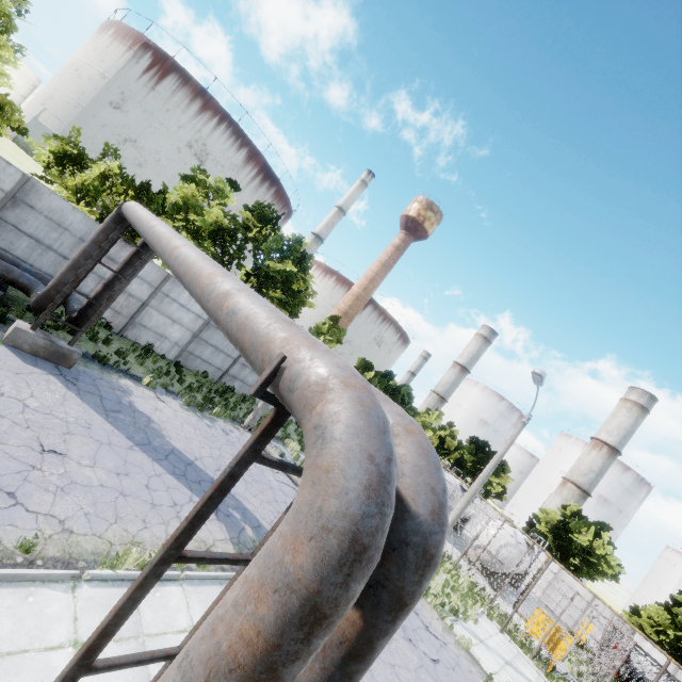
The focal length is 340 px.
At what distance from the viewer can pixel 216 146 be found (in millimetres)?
68500

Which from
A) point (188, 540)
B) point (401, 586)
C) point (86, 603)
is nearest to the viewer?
point (401, 586)

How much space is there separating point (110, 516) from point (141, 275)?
1168 centimetres

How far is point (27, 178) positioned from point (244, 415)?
12.9 metres

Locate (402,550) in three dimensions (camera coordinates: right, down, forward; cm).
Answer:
(45, 152, 248)

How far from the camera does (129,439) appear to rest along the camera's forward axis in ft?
31.8

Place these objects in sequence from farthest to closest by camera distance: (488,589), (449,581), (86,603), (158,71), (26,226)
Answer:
(158,71)
(488,589)
(449,581)
(26,226)
(86,603)

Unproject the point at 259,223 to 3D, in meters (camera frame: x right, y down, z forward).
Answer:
(-4.93, -7.13, 20.64)

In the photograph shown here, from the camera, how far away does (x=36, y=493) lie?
20.7ft

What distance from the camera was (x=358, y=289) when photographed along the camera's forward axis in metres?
68.2

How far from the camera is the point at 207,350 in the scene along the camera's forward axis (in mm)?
18859

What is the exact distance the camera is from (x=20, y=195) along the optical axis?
12.3 m

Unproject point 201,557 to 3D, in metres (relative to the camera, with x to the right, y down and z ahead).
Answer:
(-1.19, 1.86, 2.93)

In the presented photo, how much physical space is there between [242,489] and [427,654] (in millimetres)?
7783

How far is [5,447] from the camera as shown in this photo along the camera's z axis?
672cm

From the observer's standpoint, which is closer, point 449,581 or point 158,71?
point 449,581

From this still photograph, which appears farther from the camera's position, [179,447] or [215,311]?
[179,447]

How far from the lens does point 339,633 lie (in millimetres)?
2430

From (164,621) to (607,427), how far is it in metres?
91.0

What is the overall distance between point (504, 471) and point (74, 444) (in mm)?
43786

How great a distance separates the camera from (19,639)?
4.41 meters

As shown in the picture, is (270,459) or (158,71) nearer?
(270,459)

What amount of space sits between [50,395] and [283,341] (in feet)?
31.5
